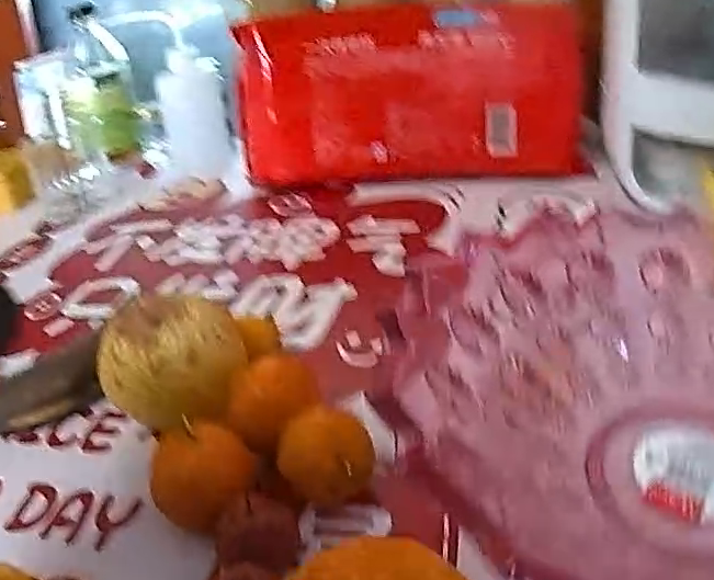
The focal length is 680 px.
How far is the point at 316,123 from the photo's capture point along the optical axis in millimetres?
550

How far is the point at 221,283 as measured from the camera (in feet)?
1.48

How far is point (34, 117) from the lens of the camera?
0.76 m

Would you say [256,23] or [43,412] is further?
[256,23]

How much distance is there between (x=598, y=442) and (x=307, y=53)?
0.39m

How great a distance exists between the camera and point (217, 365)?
29.9cm

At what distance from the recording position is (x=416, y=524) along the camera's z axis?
0.840 ft

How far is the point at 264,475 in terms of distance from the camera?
0.28 meters

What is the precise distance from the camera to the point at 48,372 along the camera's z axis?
335mm

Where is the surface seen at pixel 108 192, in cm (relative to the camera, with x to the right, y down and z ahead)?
(-24.3, -10.7, 63.4)

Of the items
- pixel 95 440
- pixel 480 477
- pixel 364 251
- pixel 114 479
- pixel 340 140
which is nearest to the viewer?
pixel 480 477

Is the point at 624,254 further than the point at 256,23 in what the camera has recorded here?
No

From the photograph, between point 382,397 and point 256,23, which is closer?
point 382,397

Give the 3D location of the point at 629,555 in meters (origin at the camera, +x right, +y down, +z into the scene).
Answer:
(0.104, 0.096, 0.224)

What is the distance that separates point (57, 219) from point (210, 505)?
0.46m

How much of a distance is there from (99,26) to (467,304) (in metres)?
0.58

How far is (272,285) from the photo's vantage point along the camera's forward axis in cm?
44.0

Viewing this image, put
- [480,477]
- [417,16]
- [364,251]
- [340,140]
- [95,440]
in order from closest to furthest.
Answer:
[480,477]
[95,440]
[364,251]
[417,16]
[340,140]

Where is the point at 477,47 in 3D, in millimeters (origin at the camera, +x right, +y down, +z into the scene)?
(93, -201, 514)

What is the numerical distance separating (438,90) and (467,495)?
414 millimetres

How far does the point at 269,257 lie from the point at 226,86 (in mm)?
321

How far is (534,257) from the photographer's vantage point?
32.8cm

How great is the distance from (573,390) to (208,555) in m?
0.18
